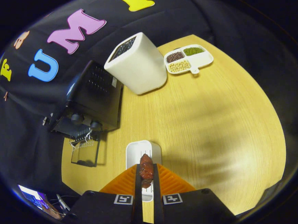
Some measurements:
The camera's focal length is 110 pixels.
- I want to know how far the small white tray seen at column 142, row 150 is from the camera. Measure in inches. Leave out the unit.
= 10.1
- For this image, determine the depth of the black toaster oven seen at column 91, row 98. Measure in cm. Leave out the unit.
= 28.7
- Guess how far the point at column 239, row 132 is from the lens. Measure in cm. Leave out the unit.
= 16.5
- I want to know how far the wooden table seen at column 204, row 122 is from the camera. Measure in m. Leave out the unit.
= 0.219
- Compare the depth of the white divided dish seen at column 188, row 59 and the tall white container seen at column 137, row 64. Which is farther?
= white divided dish
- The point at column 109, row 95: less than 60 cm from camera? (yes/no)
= Yes.
